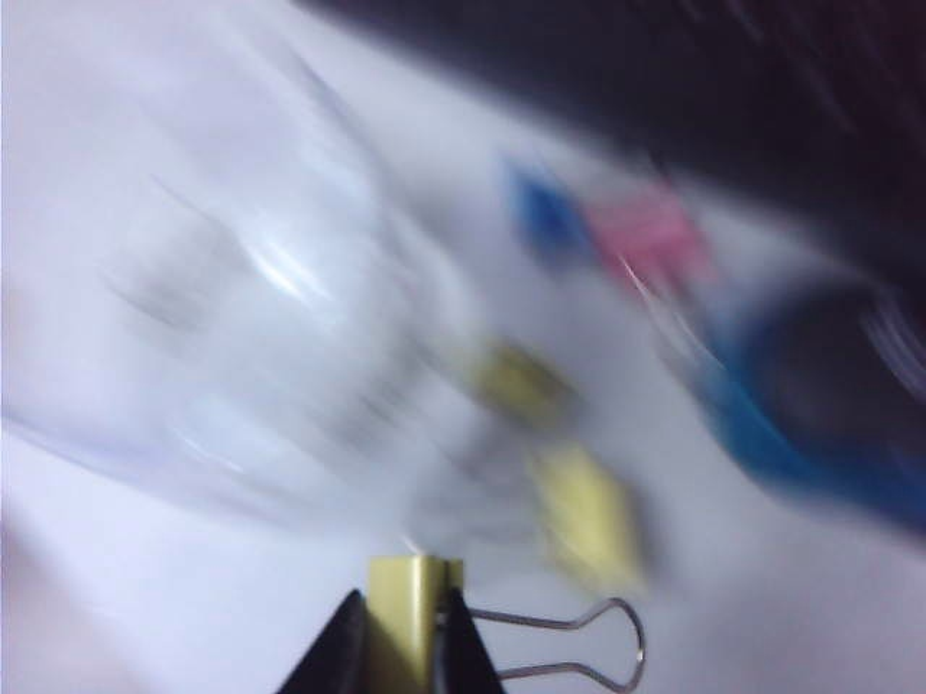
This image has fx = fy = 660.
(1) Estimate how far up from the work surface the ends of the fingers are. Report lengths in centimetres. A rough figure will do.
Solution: Approx. 7cm
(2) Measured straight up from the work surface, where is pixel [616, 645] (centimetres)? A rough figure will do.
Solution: Approx. 0cm
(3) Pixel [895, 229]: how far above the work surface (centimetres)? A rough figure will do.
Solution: Approx. 2cm
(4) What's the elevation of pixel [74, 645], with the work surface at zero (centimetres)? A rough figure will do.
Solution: Approx. 0cm
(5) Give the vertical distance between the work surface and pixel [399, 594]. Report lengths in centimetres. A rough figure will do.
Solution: Approx. 7cm
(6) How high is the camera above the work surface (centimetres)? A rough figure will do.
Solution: Approx. 17cm
